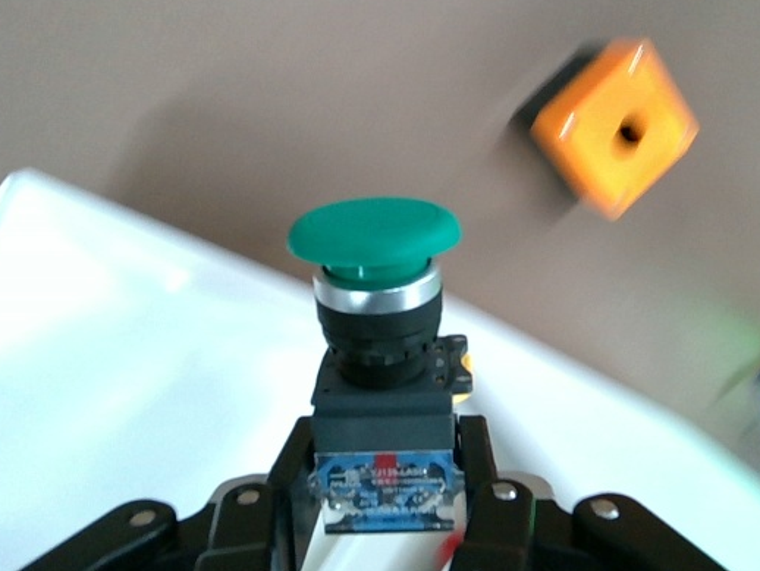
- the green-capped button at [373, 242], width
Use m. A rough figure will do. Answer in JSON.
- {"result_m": 0.04}
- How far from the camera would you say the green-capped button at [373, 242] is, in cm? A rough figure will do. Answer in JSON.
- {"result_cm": 12}
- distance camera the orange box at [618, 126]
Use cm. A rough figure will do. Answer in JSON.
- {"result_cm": 36}
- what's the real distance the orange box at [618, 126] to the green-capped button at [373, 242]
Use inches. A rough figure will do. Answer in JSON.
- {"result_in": 11}
